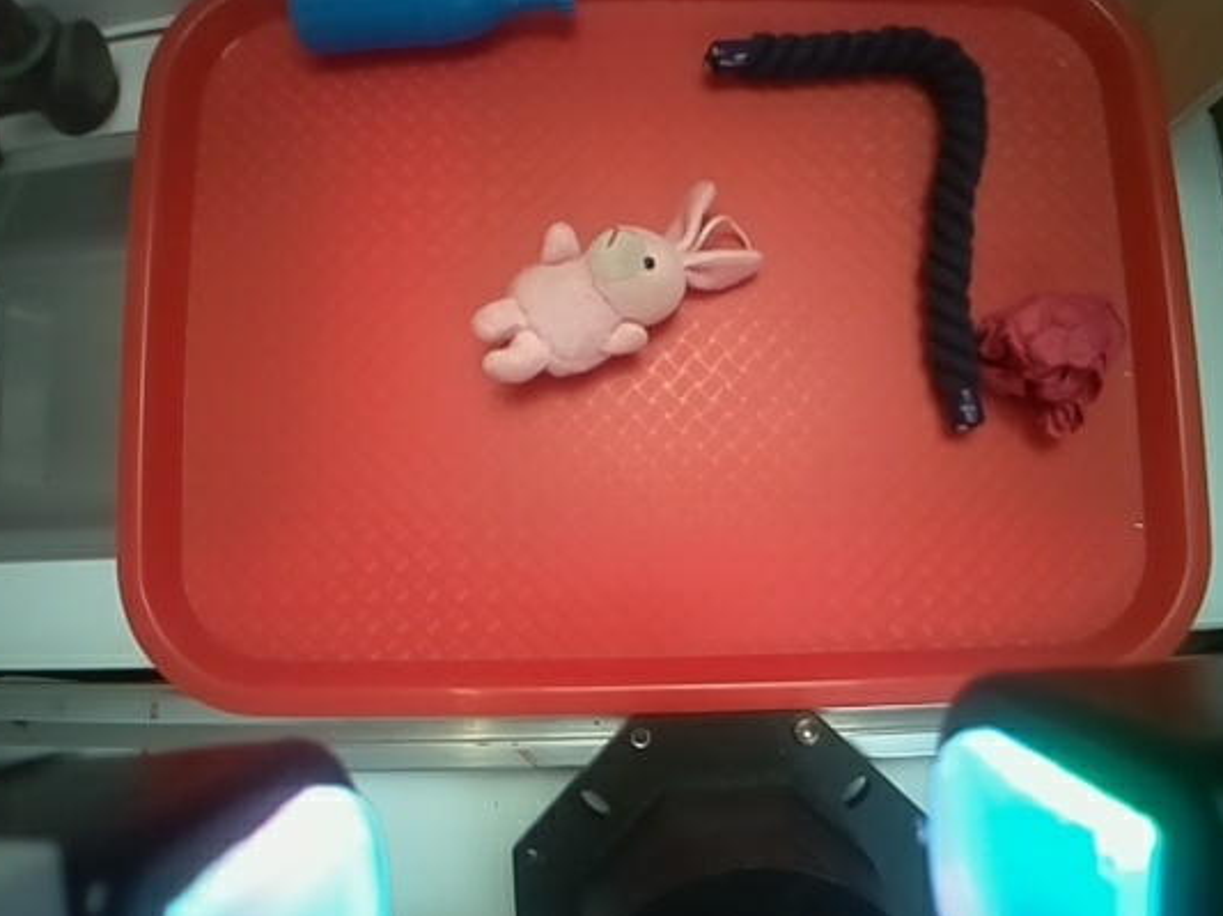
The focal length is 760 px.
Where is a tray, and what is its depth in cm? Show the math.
Position in the image: (544, 533)
Edge pixels: (125, 336), (1192, 336)
Span in pixels = 1192 - 125 = 1067 px
Actual span ~ 41.2 cm
Depth = focal length * actual span / span in pixels = 760 * 41.2 / 1067 = 29.3 cm
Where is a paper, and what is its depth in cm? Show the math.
Position in the image: (1052, 363)
Edge pixels: (986, 315), (1101, 382)
Span in pixels = sqrt((1101 - 986)**2 + (382 - 315)**2) = 133 px
Actual span ~ 4.8 cm
Depth = focal length * actual span / span in pixels = 760 * 4.8 / 133 = 27.4 cm
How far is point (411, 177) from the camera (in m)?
0.30
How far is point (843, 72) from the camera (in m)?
0.30
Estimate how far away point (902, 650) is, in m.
0.29
